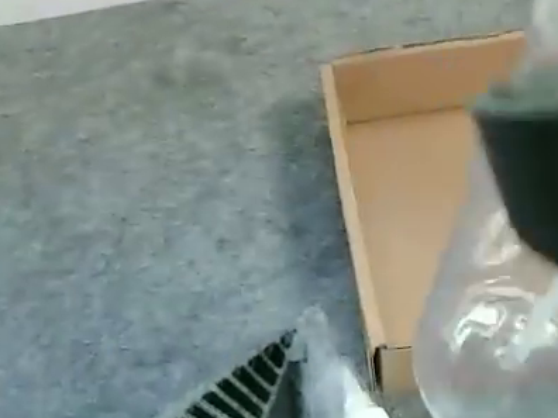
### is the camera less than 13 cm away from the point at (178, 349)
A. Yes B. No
B

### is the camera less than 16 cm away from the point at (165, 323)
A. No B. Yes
A

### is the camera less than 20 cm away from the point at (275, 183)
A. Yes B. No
B

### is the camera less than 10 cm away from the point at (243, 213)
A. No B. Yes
A

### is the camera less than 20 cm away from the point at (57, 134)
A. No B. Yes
A

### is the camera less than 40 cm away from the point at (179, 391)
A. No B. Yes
B

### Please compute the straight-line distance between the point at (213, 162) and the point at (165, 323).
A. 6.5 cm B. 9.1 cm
B

